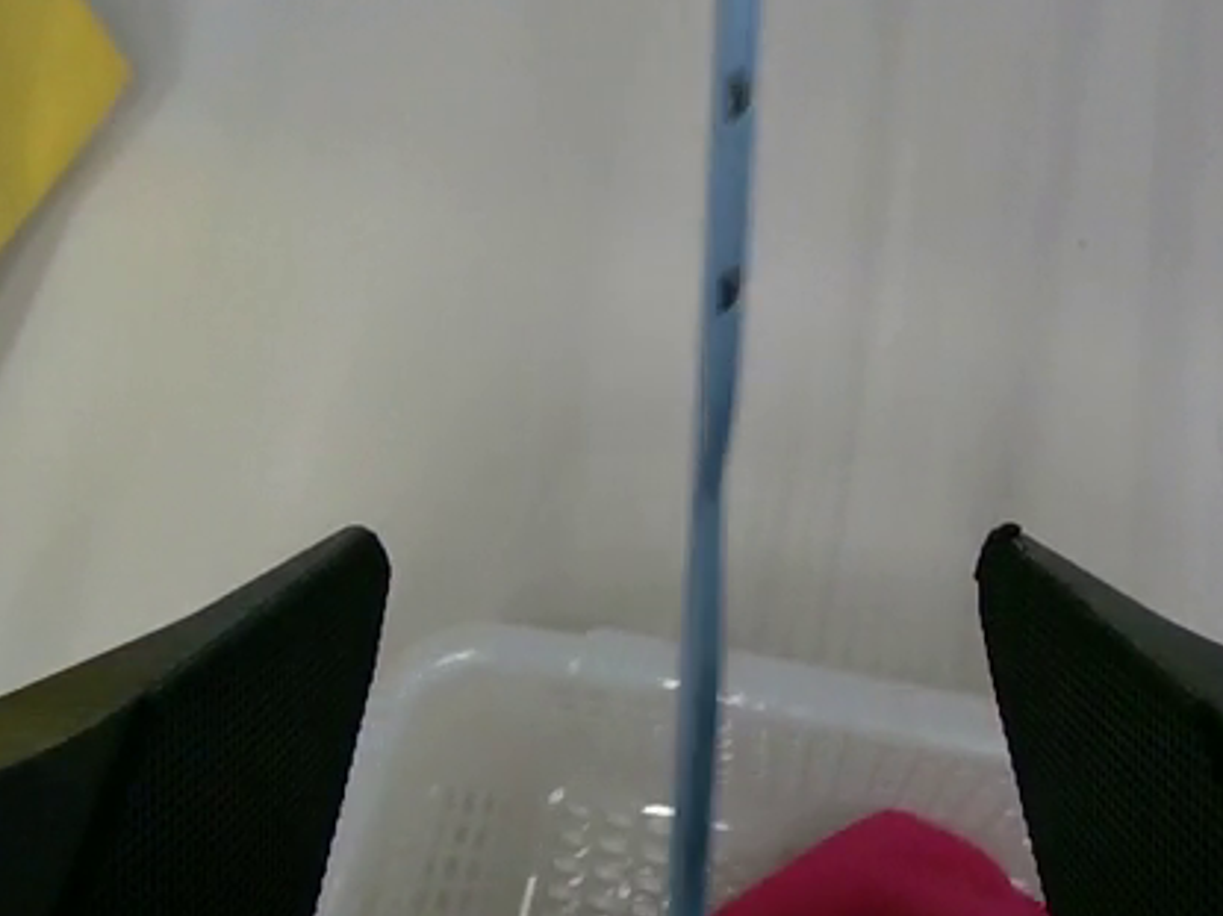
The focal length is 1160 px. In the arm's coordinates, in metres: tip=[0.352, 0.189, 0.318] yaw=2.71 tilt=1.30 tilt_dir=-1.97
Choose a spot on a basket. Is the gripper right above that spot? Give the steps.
Basket: at (537, 731)
Going straight down, the gripper lands at: (752, 747)
Error right in the image ≈ -0.072 m
Error up in the image ≈ 0.009 m
Image right, in the arm's axes = (cos(yaw), sin(yaw)) = (cos(2.71), sin(2.71)) = (-0.908, 0.418)
Image up, in the arm's axes = (-sin(yaw), cos(yaw)) = (-0.418, -0.908)
Move = error right * image right + error up * image up = -0.072 * (-0.908, 0.418) + 0.009 * (-0.418, -0.908) = (0.062, -0.038) m
Target = tip + move = (0.352, 0.189) + (0.062, -0.038) = (0.414, 0.151) m
Distance to move = sqrt(0.062^2 + (-0.038)^2) = 0.073 m
Lined up (within 0.02 m)? 0.073 >= 0.02, so no
